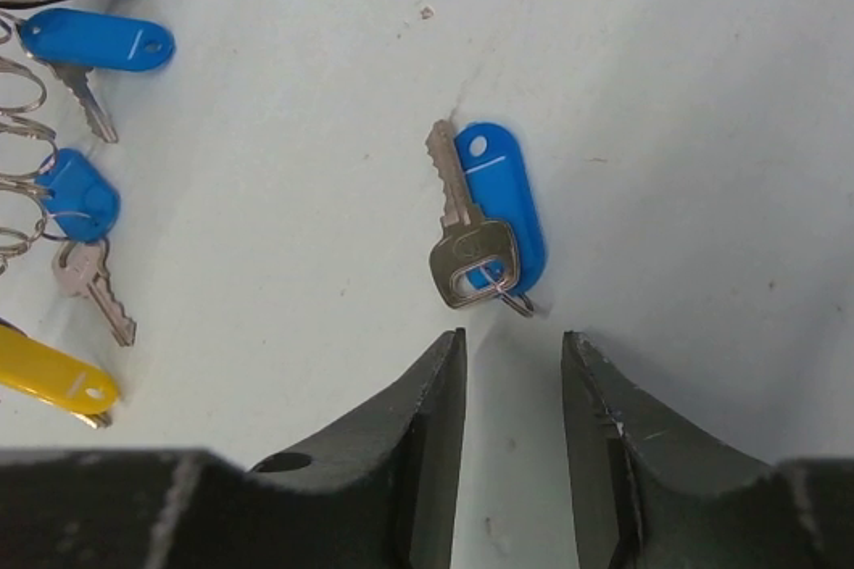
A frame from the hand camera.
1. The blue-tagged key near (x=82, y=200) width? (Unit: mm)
21 millimeters
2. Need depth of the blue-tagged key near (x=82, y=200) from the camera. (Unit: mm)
219 millimeters
